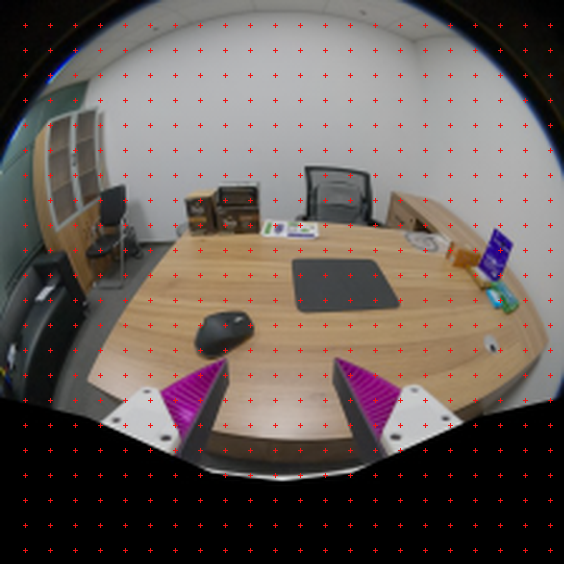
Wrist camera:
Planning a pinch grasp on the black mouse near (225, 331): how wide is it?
6.8 centimeters.
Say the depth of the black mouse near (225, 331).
37.1 centimeters.
